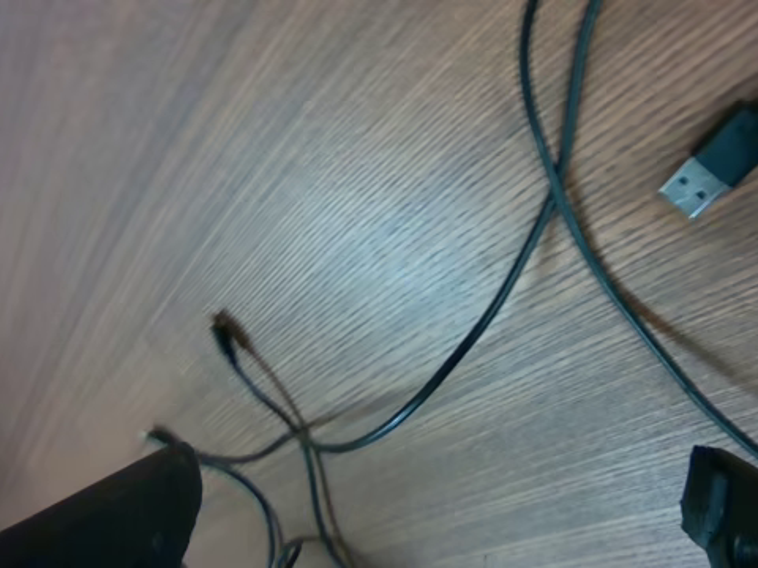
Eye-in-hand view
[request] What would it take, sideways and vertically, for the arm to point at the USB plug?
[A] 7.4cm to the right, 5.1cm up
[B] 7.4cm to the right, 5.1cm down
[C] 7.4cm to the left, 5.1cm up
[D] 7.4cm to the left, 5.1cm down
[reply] A
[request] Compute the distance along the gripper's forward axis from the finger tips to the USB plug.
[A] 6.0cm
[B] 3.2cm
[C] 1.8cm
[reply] A
